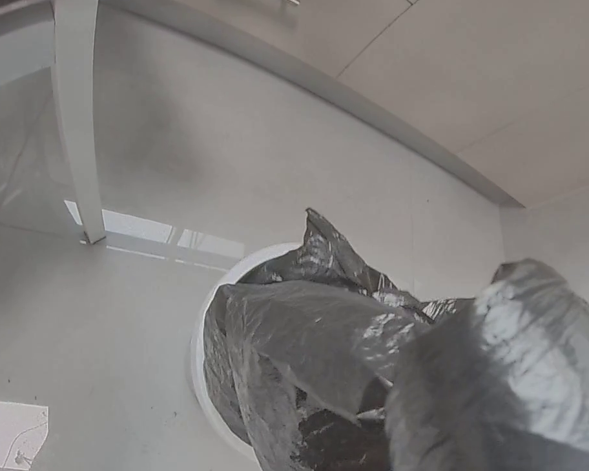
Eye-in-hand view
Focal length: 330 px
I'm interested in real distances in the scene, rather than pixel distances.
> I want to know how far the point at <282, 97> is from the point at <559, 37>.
57.1 cm
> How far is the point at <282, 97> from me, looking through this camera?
75.6 cm
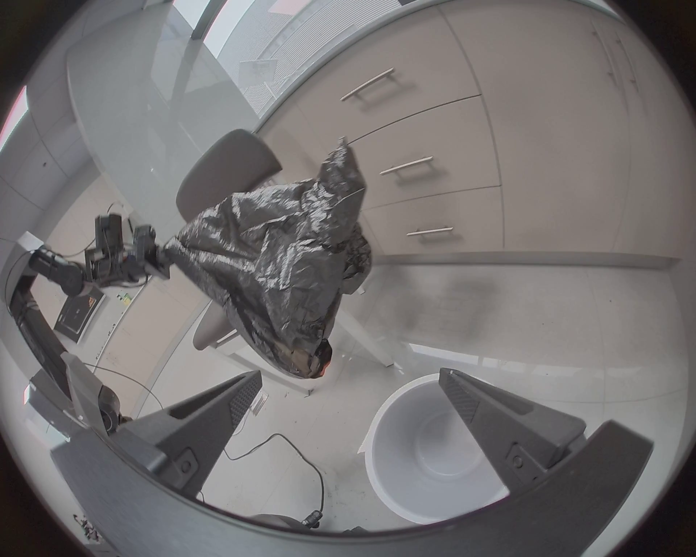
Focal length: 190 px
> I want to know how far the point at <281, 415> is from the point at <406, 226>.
83.9 cm
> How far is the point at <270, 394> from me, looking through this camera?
69.5 cm
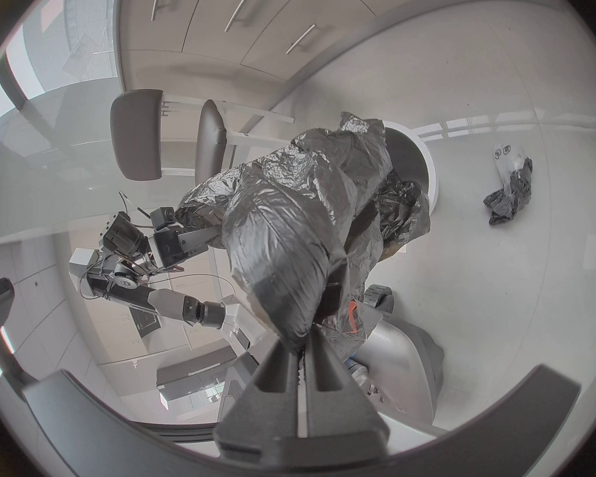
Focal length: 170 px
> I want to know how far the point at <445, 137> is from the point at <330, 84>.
50.6 cm
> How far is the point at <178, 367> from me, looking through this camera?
256.7 cm
